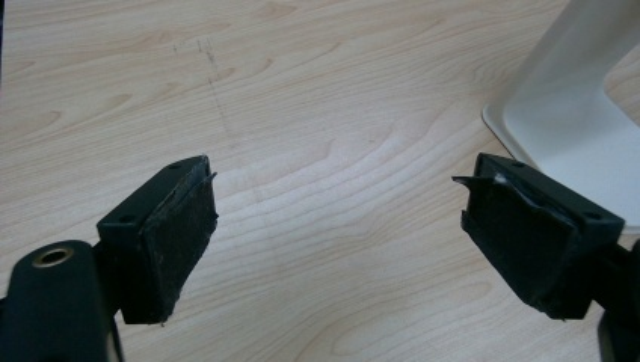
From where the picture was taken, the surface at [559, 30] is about 192 mm away.
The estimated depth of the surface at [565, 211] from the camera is 71 mm.
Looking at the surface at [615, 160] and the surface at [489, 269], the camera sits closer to the surface at [489, 269].
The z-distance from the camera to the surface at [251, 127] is 250 mm.
